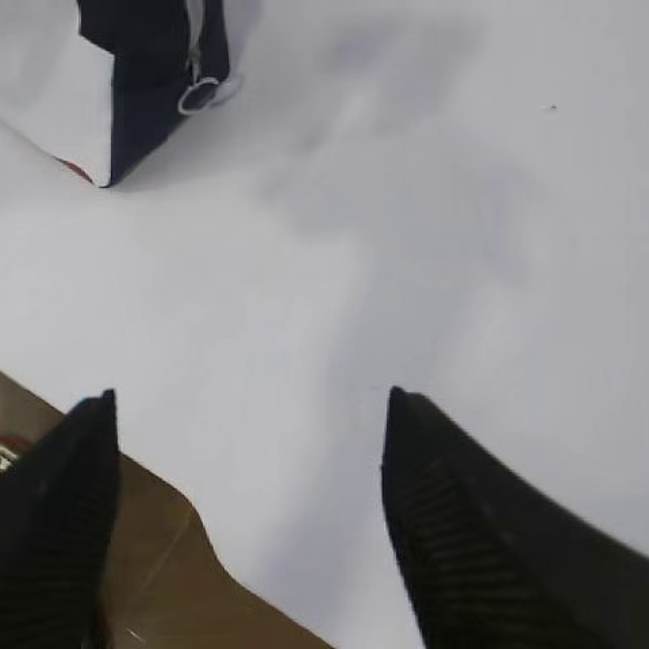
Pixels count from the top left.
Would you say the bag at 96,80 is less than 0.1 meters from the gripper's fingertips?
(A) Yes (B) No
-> B
